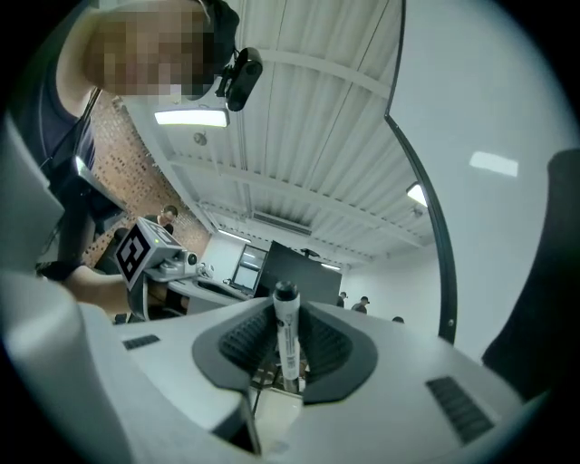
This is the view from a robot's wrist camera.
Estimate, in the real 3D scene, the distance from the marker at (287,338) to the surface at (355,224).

306.0 centimetres

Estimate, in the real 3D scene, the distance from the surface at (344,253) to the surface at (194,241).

482.8 centimetres

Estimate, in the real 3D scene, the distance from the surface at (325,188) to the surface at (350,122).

111.2 centimetres

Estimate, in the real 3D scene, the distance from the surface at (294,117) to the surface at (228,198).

248.3 centimetres

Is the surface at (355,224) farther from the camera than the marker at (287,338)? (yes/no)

yes

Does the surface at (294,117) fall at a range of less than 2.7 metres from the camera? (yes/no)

yes

